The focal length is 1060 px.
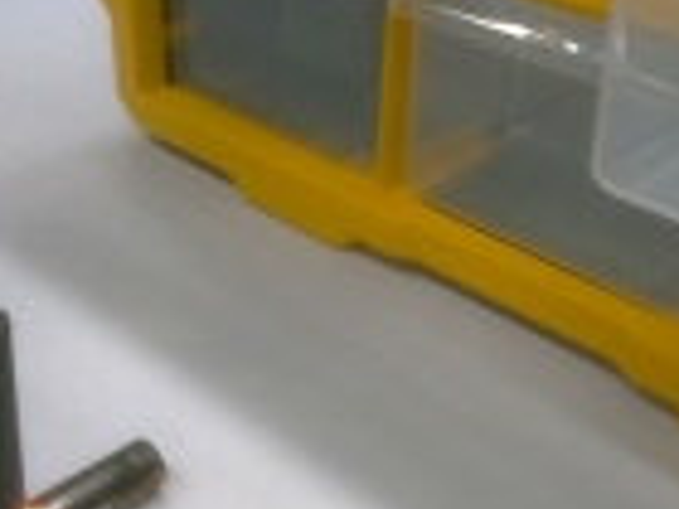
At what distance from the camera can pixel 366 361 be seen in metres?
0.323

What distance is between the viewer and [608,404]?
1.016 ft

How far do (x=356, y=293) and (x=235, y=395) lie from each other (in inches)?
2.52

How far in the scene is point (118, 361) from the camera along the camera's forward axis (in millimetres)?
318

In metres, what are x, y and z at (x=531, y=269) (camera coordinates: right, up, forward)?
(0.059, -0.005, 0.326)

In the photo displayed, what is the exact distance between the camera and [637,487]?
0.922ft

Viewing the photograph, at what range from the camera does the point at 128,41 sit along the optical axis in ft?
1.358

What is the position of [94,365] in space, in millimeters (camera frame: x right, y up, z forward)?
(-74, -34, 315)

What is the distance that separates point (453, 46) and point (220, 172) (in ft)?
0.422

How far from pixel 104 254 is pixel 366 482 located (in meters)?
0.139

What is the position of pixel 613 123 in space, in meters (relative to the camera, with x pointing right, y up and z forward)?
(0.045, 0.021, 0.175)

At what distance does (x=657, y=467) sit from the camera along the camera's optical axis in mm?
288

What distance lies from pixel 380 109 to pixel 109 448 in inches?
5.59

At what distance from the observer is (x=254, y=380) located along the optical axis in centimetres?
31.2

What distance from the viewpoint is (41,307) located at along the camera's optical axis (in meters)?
0.338

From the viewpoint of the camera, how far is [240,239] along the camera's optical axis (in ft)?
1.240

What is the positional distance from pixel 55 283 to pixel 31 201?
5.6 centimetres
